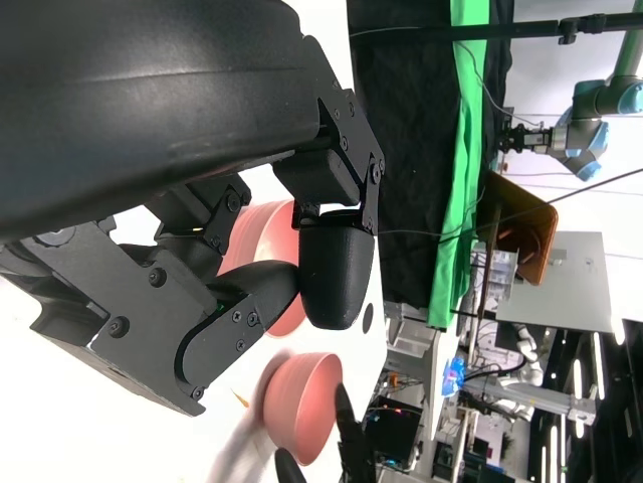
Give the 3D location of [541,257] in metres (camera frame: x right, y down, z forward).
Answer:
(0.603, 0.043, 1.115)

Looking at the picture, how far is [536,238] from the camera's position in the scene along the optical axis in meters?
1.114

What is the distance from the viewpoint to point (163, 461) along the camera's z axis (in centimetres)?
30.9

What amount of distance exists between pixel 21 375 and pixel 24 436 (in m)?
0.034

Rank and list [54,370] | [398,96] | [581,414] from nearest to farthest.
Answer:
[54,370], [398,96], [581,414]

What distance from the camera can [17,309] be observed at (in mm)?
201

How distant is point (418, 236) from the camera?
3.462ft

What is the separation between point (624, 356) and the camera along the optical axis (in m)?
4.367

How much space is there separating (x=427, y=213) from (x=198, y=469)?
0.798 meters

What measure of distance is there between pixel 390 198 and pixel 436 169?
0.469 feet

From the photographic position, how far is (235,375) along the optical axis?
38.6 centimetres

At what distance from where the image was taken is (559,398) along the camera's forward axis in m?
2.612

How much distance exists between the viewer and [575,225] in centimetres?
215.8

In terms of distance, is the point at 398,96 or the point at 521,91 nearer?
the point at 398,96

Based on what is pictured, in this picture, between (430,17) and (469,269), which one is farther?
(469,269)

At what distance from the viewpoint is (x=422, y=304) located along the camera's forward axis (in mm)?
1179

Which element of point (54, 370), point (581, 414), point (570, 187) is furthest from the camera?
point (581, 414)

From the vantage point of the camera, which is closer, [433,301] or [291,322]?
[291,322]

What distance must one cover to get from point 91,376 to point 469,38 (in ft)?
2.647

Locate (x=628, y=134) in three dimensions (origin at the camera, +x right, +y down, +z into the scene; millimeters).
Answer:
(1397, -498, 1827)

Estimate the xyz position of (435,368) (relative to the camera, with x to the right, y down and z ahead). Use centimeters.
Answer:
(36.9, 43.2, 135.2)

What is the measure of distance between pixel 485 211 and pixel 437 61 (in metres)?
0.562

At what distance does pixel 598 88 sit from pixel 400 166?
2.097 feet
